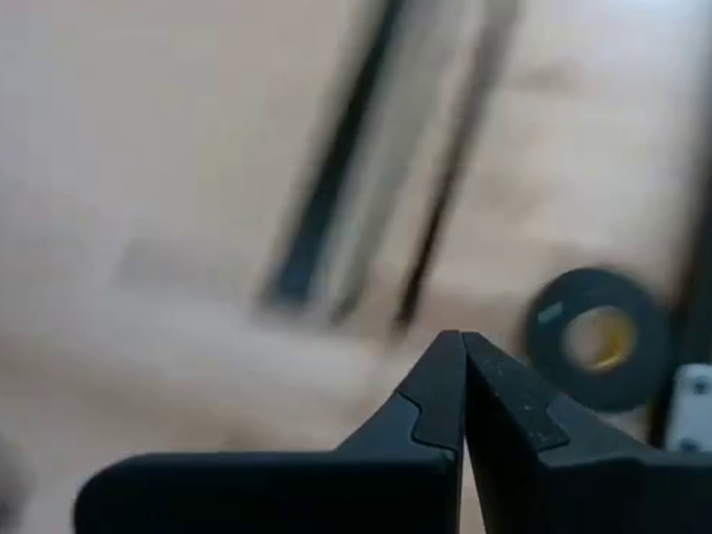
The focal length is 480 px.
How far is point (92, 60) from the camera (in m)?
0.319
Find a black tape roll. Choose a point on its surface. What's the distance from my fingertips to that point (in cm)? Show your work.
Where the fingertips would meet: pixel (464, 351), depth ≈ 10.9 cm
Black tape roll: pixel (613, 386), depth ≈ 25.0 cm
Forward = object depth − fingertip depth = 25.0 − 10.9 = 14.1 cm
Right of the fingertips ≈ 9.2 cm
Down from the fingertips ≈ 4.2 cm
Straight-line distance = √(forward² + right² + down²) = √(14.1² + 9.2² + 4.2²) = 17.4 cm
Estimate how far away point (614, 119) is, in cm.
28.8
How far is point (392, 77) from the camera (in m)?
0.302
